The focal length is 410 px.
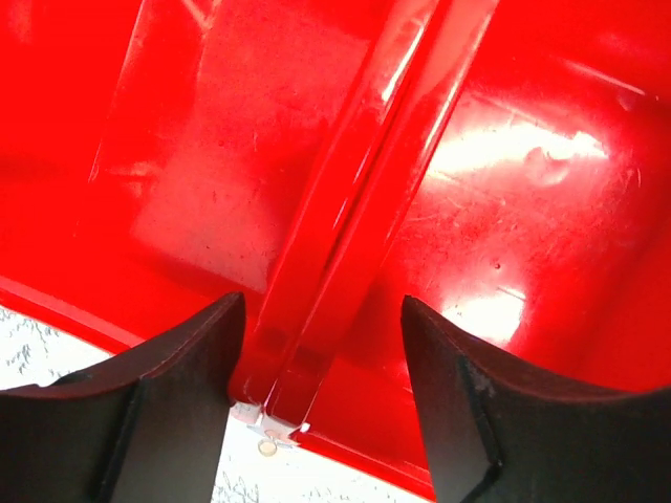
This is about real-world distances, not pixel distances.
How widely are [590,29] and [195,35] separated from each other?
0.496 feet

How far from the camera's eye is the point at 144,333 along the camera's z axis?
145 millimetres

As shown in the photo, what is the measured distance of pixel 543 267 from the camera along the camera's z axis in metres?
0.17

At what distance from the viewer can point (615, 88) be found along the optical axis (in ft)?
0.51

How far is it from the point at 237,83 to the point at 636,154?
0.528 feet

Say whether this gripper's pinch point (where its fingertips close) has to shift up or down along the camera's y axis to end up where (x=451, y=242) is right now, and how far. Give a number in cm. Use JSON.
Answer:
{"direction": "up", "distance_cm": 2.3}

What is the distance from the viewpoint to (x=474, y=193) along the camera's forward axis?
0.17m

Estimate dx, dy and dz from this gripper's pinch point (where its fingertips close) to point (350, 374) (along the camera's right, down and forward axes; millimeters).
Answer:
(11, 32, 23)

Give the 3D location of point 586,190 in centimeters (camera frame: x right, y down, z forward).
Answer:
(10.3, -2.6, 16.2)

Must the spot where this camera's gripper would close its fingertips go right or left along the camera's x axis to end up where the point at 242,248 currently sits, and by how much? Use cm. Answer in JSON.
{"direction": "left", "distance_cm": 3.5}

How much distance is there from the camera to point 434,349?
104 millimetres

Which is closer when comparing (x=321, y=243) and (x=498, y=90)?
(x=321, y=243)

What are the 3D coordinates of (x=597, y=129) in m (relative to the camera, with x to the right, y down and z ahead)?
(0.105, -0.049, 0.158)

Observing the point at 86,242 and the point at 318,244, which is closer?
the point at 318,244

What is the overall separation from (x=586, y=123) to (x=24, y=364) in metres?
0.27

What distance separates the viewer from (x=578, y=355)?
170mm

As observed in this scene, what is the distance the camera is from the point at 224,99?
0.561 feet

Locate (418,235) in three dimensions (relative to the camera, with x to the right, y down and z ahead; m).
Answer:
(0.038, -0.008, 0.170)

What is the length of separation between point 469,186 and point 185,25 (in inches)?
5.26

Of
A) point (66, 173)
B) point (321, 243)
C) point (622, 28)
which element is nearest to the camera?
point (321, 243)

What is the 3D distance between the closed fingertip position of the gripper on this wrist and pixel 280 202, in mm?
51

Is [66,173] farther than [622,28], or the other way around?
[66,173]

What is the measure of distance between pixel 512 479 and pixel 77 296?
14.7 cm

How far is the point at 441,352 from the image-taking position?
9.8 centimetres

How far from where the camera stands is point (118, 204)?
18.1cm

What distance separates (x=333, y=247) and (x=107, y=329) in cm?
8.5

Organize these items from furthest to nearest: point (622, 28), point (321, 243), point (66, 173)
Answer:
point (66, 173)
point (622, 28)
point (321, 243)
